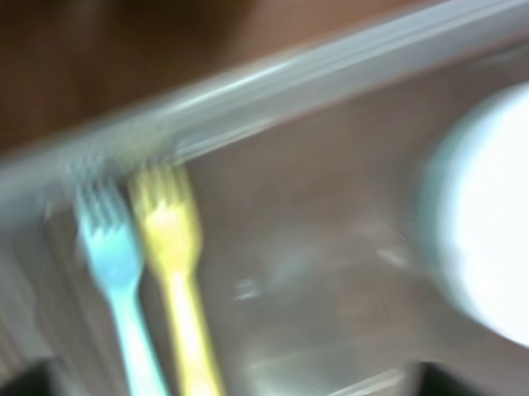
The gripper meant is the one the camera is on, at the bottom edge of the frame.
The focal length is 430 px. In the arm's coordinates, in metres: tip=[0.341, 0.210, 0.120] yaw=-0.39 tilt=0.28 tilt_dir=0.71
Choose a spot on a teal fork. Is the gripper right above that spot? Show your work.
Teal fork: pixel (106, 224)
Spot straight below the gripper: (216, 247)
Error right in the picture: about -0.053 m
Error up in the picture: about 0.013 m
Picture right, in the arm's axes = (cos(yaw), sin(yaw)) = (cos(-0.39), sin(-0.39)) = (0.925, -0.380)
Picture up, in the arm's axes = (-sin(yaw), cos(yaw)) = (0.380, 0.925)
Move = error right * picture right + error up * picture up = -0.053 * (0.925, -0.380) + 0.013 * (0.380, 0.925) = (-0.044, 0.032) m
Goal = tip + move = (0.341, 0.210) + (-0.044, 0.032) = (0.297, 0.242) m
Distance to move = sqrt((-0.044)^2 + 0.032^2) = 0.054 m
Lined up (within 0.02 m)? 0.054 >= 0.02, so no
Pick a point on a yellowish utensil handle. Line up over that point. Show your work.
Yellowish utensil handle: pixel (202, 388)
Spot straight below the gripper: (216, 247)
Error right in the picture: about -0.008 m
Error up in the picture: about -0.076 m
Picture right, in the arm's axes = (cos(yaw), sin(yaw)) = (cos(-0.39), sin(-0.39)) = (0.925, -0.380)
Picture up, in the arm's axes = (-sin(yaw), cos(yaw)) = (0.380, 0.925)
Move = error right * picture right + error up * picture up = -0.008 * (0.925, -0.380) + (-0.076) * (0.380, 0.925) = (-0.036, -0.067) m
Goal = tip + move = (0.341, 0.210) + (-0.036, -0.067) = (0.305, 0.143) m
Distance to move = sqrt((-0.036)^2 + (-0.067)^2) = 0.076 m
Lined up before moving (within 0.02 m)? 0.076 >= 0.02, so no
